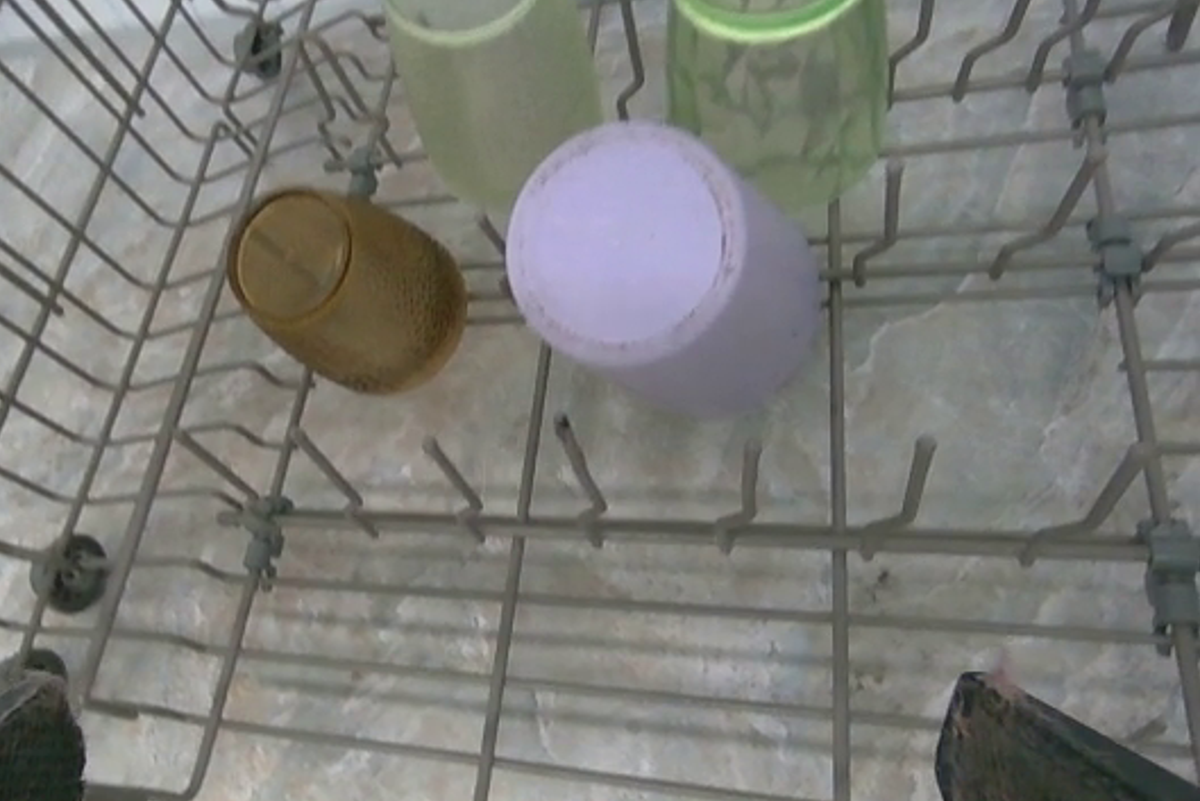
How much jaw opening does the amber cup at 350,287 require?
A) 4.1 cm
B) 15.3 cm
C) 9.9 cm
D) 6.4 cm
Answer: D)
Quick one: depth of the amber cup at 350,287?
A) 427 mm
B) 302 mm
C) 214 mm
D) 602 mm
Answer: B)
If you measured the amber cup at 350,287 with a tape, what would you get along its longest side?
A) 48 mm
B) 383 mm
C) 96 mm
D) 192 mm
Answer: C)
